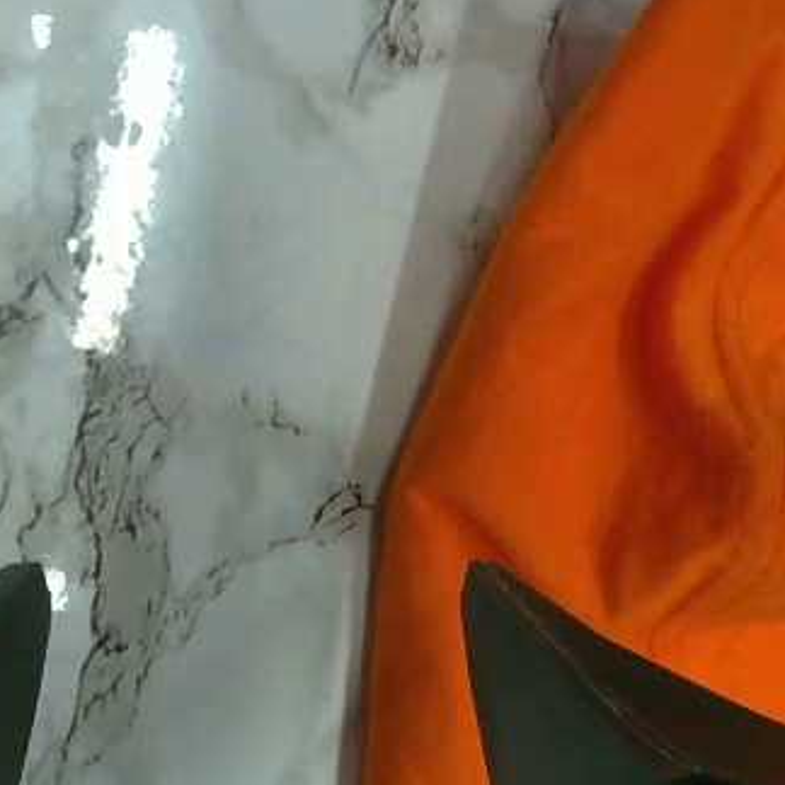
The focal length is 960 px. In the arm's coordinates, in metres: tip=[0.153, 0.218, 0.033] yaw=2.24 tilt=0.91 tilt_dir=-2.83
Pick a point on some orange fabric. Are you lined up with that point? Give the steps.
Orange fabric: pixel (745, 405)
Where the gripper would land if it went straight down: (200, 566)
Gap right in the image ≈ 0.091 m
Gap up in the image ≈ 0.028 m
Image right, in the arm's axes = (cos(yaw), sin(yaw)) = (cos(2.24), sin(2.24)) = (-0.620, 0.784)
Image up, in the arm's axes = (-sin(yaw), cos(yaw)) = (-0.784, -0.620)
Move = gap right · image right + gap up · image up = 0.091 · (-0.620, 0.784) + 0.028 · (-0.784, -0.620) = (-0.078, 0.054) m
Goal = tip + move = (0.153, 0.218) + (-0.078, 0.054) = (0.075, 0.272) m
Distance to move = √((-0.078)² + 0.054²) = 0.095 m
Lined up (within 0.02 m)? 0.095 ≥ 0.02, so no
